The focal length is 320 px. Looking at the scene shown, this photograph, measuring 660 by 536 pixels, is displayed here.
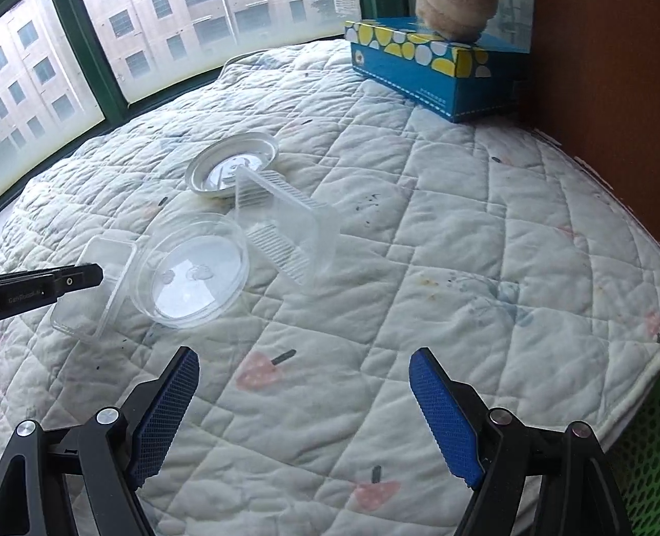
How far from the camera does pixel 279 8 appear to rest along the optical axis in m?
0.489

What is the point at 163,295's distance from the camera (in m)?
0.210

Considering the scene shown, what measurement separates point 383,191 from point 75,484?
0.322 meters

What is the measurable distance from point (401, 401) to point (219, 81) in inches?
23.78

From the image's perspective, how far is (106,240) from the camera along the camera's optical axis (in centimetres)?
25.8

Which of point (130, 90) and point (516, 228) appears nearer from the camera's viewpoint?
point (516, 228)

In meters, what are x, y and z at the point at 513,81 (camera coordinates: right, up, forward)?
(0.219, 0.214, 0.273)

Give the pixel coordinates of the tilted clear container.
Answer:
[291, 229]

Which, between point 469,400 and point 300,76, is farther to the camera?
point 300,76

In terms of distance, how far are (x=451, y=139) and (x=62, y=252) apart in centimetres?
44.1

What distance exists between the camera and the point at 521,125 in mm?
294

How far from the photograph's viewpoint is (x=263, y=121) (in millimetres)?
354

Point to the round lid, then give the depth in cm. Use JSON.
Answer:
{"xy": [194, 277], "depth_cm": 21.7}

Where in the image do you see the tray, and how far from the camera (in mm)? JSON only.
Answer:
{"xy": [86, 316], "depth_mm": 206}

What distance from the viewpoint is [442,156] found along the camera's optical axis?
0.874 feet

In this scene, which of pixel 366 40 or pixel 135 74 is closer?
pixel 366 40

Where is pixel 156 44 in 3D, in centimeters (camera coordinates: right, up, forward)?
(-33.1, 44.7, 43.7)

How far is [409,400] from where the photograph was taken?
0.149m

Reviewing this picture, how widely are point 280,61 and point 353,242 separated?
18.17 inches

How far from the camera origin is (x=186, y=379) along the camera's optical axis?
0.098m
